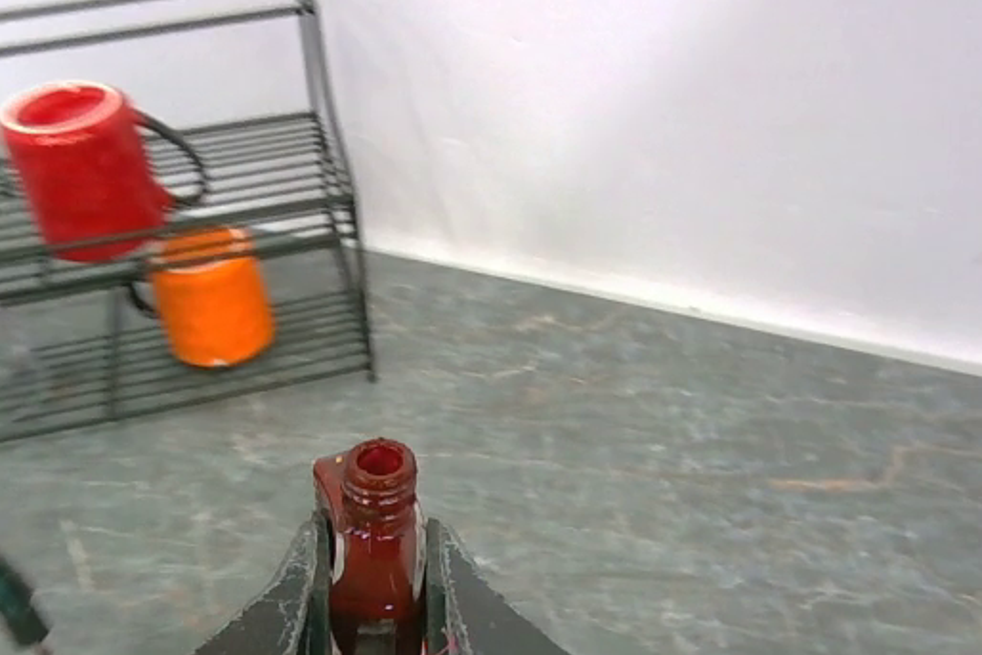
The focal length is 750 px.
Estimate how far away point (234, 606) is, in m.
0.480
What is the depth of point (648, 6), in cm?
52.4
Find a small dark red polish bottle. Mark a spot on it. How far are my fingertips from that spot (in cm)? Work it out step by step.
Where the fingertips would meet: pixel (384, 541), depth ~ 14.9 cm
Small dark red polish bottle: pixel (365, 484), depth ~ 12.0 cm
Forward = object depth - fingertip depth = 12.0 - 14.9 = -2.9 cm
Right of the fingertips ~ -0.3 cm
Down from the fingertips ~ -1.3 cm
Distance = sqrt(forward**2 + right**2 + down**2) = sqrt((-2.9)**2 + (-0.3)**2 + (-1.3)**2) = 3.2 cm
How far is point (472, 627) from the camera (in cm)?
9.8
